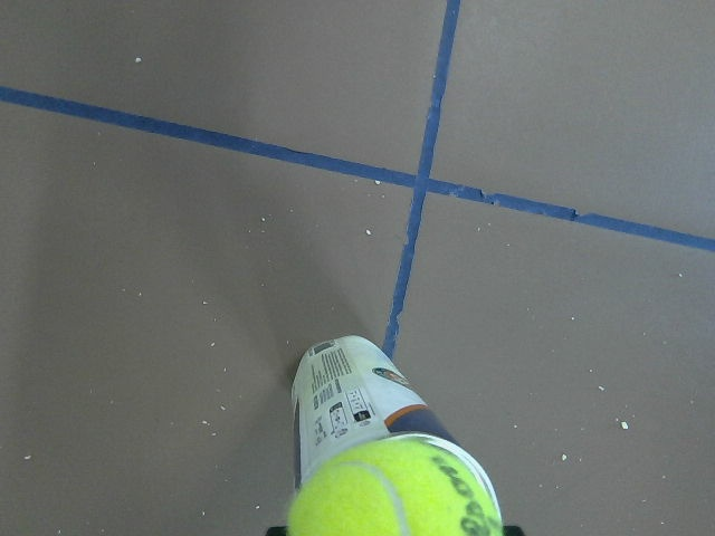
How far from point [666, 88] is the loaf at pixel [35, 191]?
no loaf in this image
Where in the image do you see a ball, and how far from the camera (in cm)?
[391, 491], 16.4 centimeters
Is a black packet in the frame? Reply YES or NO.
NO
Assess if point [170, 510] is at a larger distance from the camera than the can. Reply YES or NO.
YES
